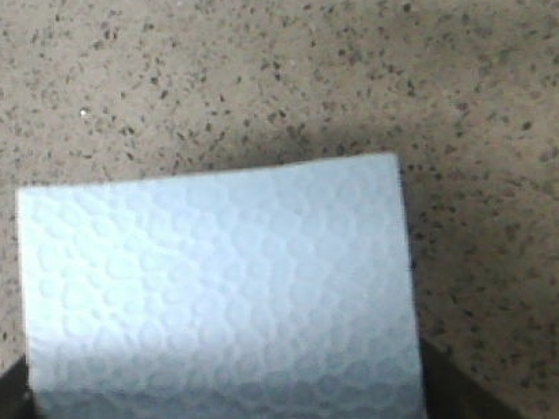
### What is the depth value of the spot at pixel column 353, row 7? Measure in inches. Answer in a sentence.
The spot at pixel column 353, row 7 has a depth from the camera of 7.6 in.

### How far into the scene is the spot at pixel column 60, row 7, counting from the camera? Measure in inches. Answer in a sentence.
The spot at pixel column 60, row 7 sits 7.8 in from the camera.

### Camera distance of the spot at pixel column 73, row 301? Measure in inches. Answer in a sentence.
The spot at pixel column 73, row 301 appears at a camera distance of 3.6 in.

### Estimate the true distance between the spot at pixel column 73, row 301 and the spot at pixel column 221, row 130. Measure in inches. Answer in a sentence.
As the crow flies, the spot at pixel column 73, row 301 to the spot at pixel column 221, row 130 is 4.2 in.

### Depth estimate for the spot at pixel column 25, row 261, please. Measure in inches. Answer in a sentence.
The depth at the spot at pixel column 25, row 261 is 3.5 in.

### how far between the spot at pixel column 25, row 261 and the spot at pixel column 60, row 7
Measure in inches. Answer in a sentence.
In the real scene, the spot at pixel column 25, row 261 and the spot at pixel column 60, row 7 are separated by 5.2 in, point to point.

